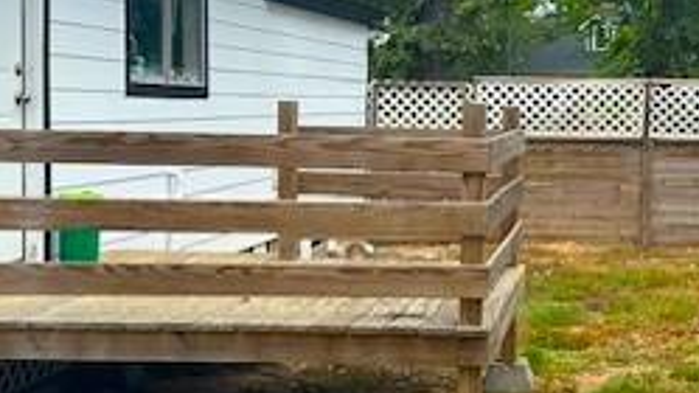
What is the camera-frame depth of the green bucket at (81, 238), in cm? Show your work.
Edge pixels: (79, 188), (79, 264)
Physical span across the view ≈ 35.5 cm
Apparent span = 264 − 188 = 76 px
Focal length ≈ 1360 px
Distance from the camera = focal length × physical span / apparent span = 1360 × 35.5 / 76 = 635.3 cm
